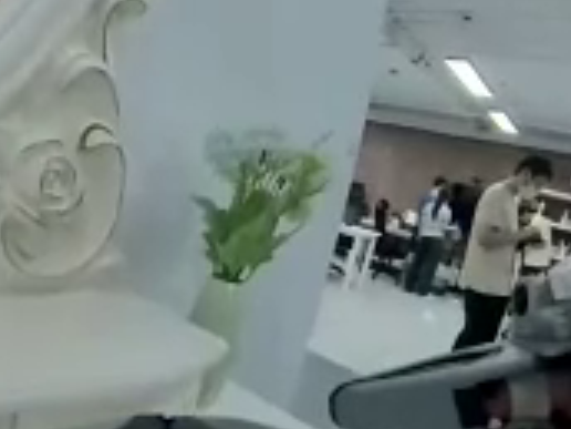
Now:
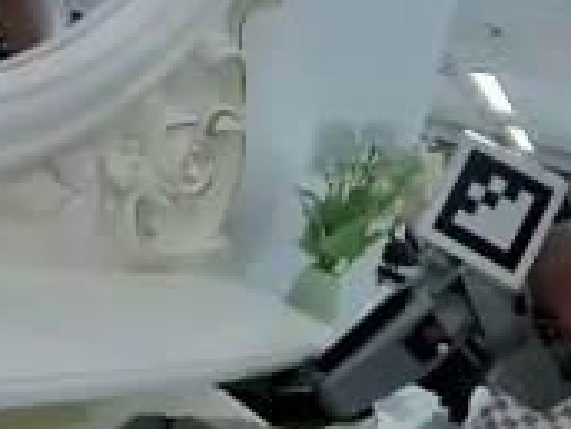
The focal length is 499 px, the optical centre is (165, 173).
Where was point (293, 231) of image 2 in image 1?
[196, 241]
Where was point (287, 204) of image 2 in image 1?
[186, 215]
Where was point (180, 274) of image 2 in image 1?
[66, 293]
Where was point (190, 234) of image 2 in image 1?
[72, 252]
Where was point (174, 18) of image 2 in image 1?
[14, 39]
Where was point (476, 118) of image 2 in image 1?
[456, 105]
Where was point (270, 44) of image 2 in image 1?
[143, 54]
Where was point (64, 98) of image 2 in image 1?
out of view
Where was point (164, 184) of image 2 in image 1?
[24, 205]
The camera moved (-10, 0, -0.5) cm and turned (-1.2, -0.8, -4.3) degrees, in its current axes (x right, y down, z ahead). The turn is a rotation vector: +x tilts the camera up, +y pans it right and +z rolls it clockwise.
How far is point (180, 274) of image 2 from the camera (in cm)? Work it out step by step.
Same point in image 1: (66, 293)
Lens distortion: small
Without the rotation = (66, 293) rotated by (1.2, 0.8, 4.3) degrees = (65, 274)
Shift in x = 65 - 180 = -115 px
Pixels from centre = 65 - 165 = -100 px
Depth = (focal length * move right - pixels from centre * move ahead) / shift = (499 * (-10) - (-100) * (-0.5)) / (-115) = (-4990 - 50) / (-115) = -5040 / (-115) = 43.8 cm
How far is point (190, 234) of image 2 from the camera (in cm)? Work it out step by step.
Same point in image 1: (72, 252)
Lens distortion: small
Without the rotation = (72, 252) rotated by (1.2, 0.8, 4.3) degrees = (74, 234)
Shift in x = 74 - 190 = -116 px
Pixels from centre = 74 - 165 = -91 px
Depth = (focal length * move right - pixels from centre * move ahead) / shift = (499 * (-10) - (-91) * (-0.5)) / (-116) = (-4990 - 45.5) / (-116) = -5035.5 / (-116) = 43.4 cm
